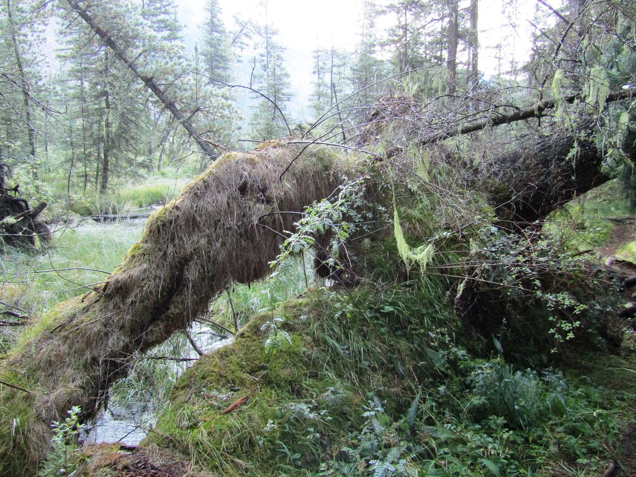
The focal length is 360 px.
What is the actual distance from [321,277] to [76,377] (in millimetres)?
2436

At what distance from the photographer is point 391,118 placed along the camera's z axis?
3.72m

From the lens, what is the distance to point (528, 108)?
12.9ft

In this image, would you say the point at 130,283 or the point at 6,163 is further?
the point at 6,163

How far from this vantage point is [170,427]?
8.11 ft

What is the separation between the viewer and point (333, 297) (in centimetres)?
352

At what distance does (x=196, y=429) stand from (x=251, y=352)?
0.79 meters

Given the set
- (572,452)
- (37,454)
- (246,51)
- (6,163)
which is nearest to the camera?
(37,454)

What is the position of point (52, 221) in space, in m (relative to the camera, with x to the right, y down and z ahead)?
(-6.91, -0.43, 9.40)

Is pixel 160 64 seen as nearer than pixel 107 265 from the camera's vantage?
No

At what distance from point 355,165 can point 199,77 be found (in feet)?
29.4

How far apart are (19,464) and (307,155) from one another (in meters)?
3.19

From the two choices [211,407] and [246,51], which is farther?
[246,51]

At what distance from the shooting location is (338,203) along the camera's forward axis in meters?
2.93

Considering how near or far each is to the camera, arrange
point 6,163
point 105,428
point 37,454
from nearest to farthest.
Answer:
1. point 37,454
2. point 105,428
3. point 6,163

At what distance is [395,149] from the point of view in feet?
12.1

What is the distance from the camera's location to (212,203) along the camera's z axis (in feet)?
10.4

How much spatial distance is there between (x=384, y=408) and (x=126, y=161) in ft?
48.6

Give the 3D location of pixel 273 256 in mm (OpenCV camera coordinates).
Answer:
(-438, 180, 3525)

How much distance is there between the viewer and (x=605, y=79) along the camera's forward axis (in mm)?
3174

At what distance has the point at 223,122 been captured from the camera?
32.3 ft

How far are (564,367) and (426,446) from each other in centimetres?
200

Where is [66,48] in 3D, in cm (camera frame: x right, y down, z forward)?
(-962, -728, 1386)
